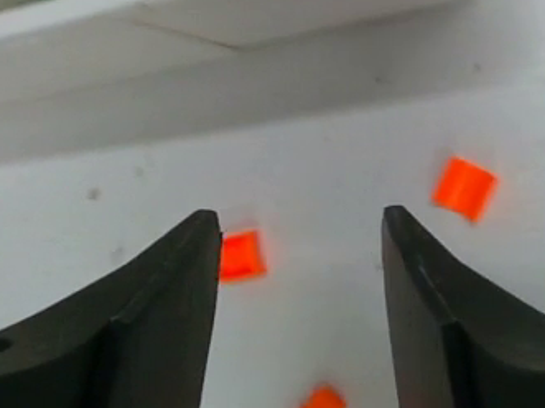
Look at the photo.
If the orange two-stud lego at column 241, row 252 were knocked directly away from the small orange lego at column 468, row 186, would it slide toward the left or right edge of the picture?
Left.
Which direction, right or left, is a sideways-moving arm going if it passes over the orange two-stud lego at column 241, row 252 before the small orange lego at column 468, row 186?
Right.
